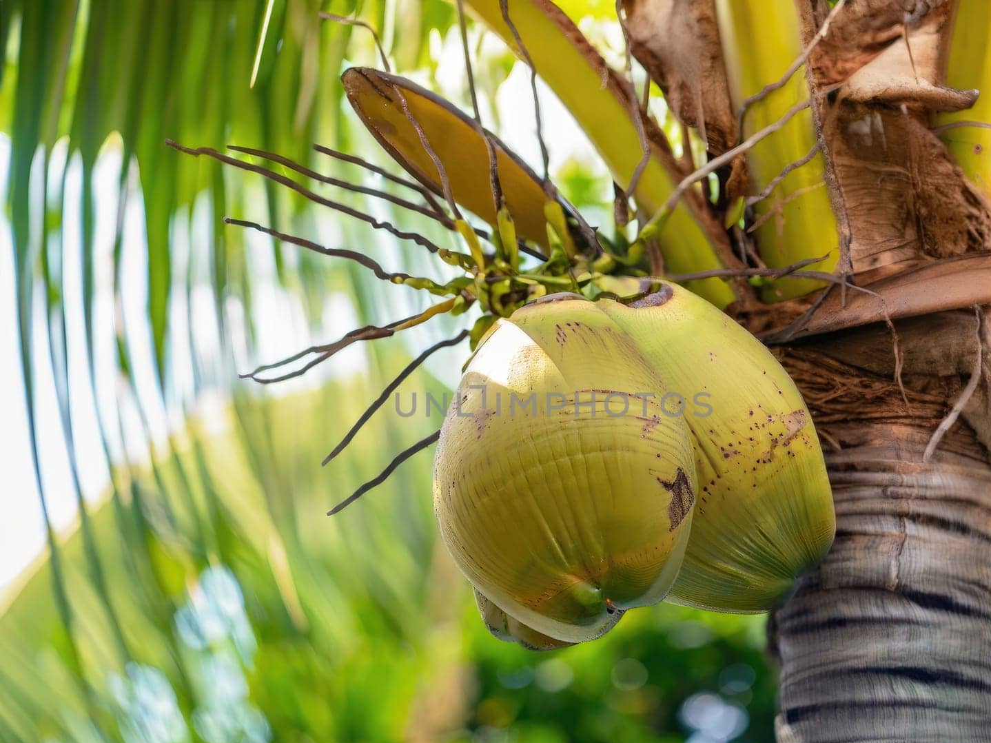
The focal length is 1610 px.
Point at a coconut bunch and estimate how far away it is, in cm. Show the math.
Position in the image: (580, 387)
Edges: (349, 73), (746, 607)
Span in pixels = √((746 - 349)² + (607 - 73)²) = 665 px
True span ≈ 44.0 cm
Depth = focal length · true span / span in pixels = 1610 · 44.0 / 665 = 106.5 cm
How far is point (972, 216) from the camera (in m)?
1.206
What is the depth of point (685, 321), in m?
1.092
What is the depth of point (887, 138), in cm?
122.4
